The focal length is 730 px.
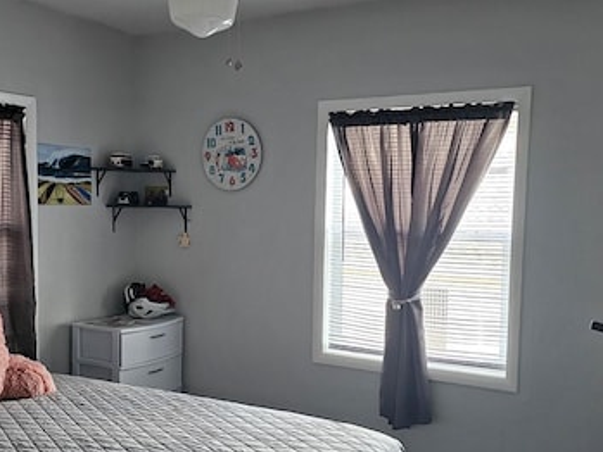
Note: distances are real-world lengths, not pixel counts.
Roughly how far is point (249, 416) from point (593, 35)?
228cm

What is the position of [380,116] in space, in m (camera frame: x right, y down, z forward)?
(0.41, -0.57, 3.83)

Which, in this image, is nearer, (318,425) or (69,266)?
(318,425)

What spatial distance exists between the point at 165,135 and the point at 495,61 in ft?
6.63

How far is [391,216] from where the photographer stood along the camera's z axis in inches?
150

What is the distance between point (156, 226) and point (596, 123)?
8.48 ft

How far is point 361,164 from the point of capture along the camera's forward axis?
3873mm

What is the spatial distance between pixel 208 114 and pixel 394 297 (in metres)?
1.58

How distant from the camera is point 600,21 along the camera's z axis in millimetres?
3377

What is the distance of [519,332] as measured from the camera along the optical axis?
357cm

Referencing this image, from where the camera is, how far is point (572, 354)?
3.46 m

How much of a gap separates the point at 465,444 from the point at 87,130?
8.98 ft

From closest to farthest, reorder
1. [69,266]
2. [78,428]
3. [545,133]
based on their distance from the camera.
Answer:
[78,428]
[545,133]
[69,266]

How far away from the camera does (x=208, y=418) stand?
3.00m

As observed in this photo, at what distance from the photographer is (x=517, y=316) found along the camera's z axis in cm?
357

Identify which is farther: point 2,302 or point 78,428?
point 2,302

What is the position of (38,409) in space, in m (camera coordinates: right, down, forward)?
(-1.12, 0.79, 3.01)

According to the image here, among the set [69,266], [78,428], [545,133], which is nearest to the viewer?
[78,428]

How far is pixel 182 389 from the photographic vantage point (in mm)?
4529

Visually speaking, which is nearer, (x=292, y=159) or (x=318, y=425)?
(x=318, y=425)

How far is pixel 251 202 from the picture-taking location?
424 cm

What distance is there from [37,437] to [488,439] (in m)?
2.18

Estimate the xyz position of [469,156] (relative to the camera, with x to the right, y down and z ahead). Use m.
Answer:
(0.81, -0.34, 3.63)
